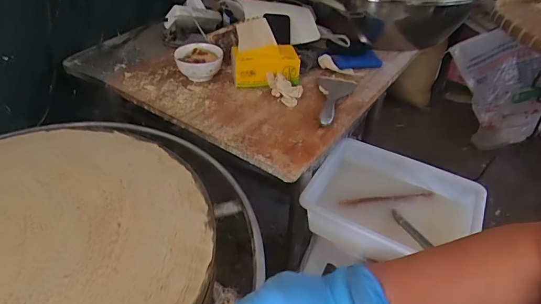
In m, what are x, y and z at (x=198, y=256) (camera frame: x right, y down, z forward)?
(-0.101, 0.146, 0.533)

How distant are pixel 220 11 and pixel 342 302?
1123 mm

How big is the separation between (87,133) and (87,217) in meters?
0.22

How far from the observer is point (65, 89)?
1.23 m

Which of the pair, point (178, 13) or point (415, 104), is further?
point (415, 104)

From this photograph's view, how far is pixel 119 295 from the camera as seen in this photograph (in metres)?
0.49

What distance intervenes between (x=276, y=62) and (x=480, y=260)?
66.6 cm

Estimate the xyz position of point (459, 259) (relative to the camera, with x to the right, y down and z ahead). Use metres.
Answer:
(0.182, 0.103, 0.366)

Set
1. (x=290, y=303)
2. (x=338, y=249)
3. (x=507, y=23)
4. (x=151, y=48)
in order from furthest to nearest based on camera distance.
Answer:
(x=151, y=48) > (x=507, y=23) > (x=338, y=249) > (x=290, y=303)

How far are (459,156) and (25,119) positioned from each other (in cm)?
151.7

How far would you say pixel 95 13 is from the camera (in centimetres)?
119.3

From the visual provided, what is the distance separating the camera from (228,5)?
118.7 cm

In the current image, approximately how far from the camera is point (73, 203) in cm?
61.6

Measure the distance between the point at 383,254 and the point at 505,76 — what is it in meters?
1.04

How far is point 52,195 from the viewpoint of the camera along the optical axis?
63.1cm

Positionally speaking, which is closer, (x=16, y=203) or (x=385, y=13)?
(x=16, y=203)

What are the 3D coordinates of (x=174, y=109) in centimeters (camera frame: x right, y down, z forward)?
(-21.8, -9.7, 86.4)

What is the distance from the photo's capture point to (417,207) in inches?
35.04

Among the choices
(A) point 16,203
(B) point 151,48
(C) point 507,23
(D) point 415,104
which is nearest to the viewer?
(A) point 16,203

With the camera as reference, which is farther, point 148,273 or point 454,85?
point 454,85

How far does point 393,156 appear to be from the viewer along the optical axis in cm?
94.2

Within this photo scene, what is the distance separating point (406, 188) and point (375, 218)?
0.14 meters

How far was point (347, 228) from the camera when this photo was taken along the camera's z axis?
79.7cm
